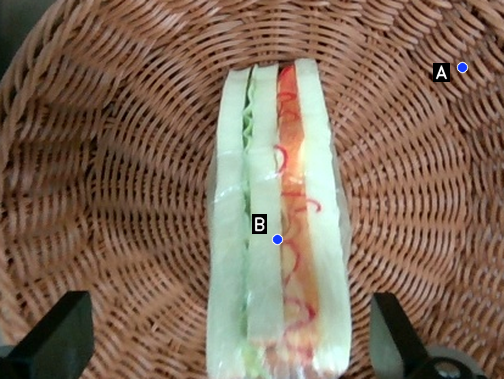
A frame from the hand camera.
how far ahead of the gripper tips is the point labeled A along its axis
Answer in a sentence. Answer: To be level with the point labeled A, the gripper must still advance 3.7 inches.
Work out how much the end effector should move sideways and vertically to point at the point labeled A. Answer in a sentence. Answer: The horizontal and vertical correction to target the point labeled A is 4.4 inches right and 3.1 inches up.
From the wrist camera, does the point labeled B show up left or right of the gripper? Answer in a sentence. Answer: The point labeled B is positioned to the gripper's right.
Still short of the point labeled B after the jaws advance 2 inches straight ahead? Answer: No.
